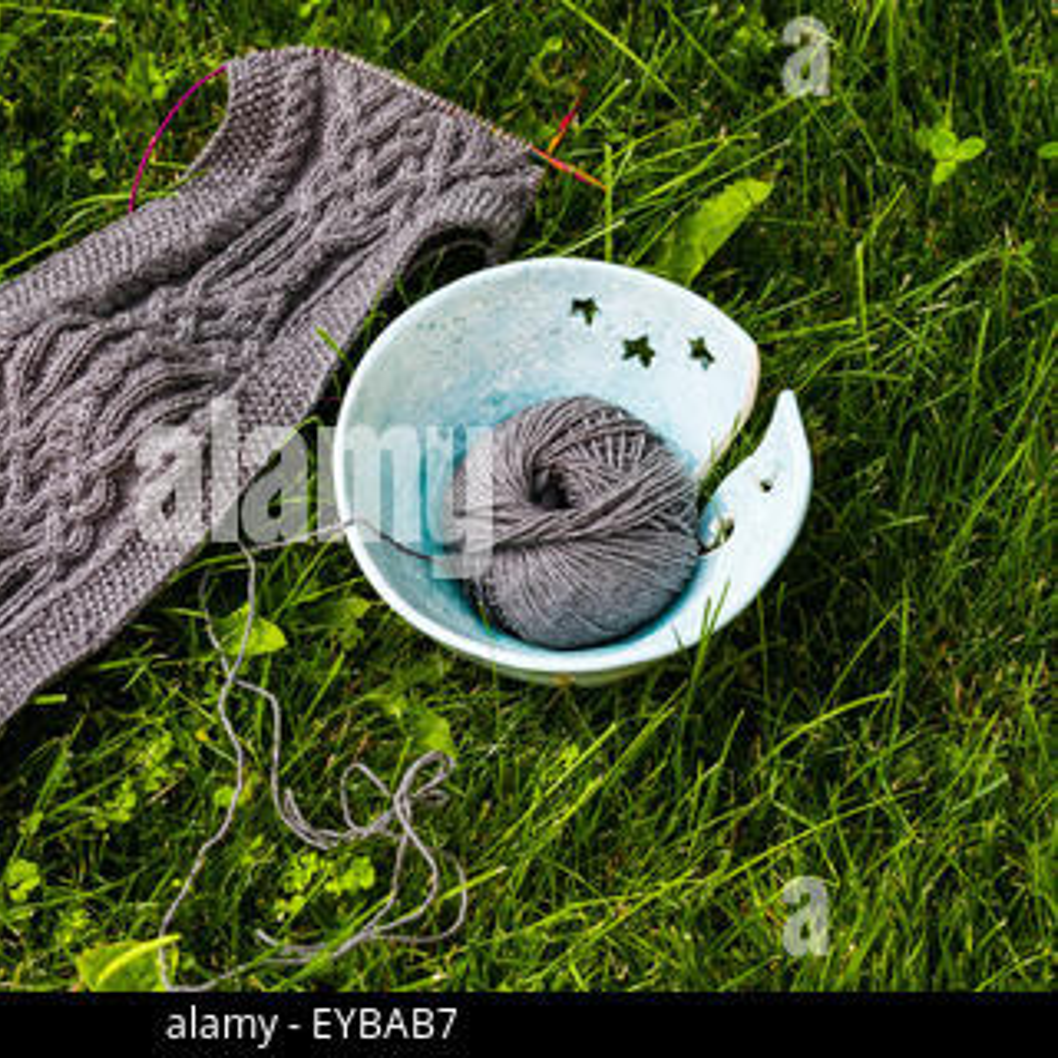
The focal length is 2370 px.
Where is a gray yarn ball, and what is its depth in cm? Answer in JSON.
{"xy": [573, 524], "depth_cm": 76.3}
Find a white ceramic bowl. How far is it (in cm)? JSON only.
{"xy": [547, 362], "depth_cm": 82.3}
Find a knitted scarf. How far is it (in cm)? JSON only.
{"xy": [38, 464], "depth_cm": 79.7}
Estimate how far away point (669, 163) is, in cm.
85.9
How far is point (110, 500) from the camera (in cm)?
79.7
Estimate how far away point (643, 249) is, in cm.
84.4
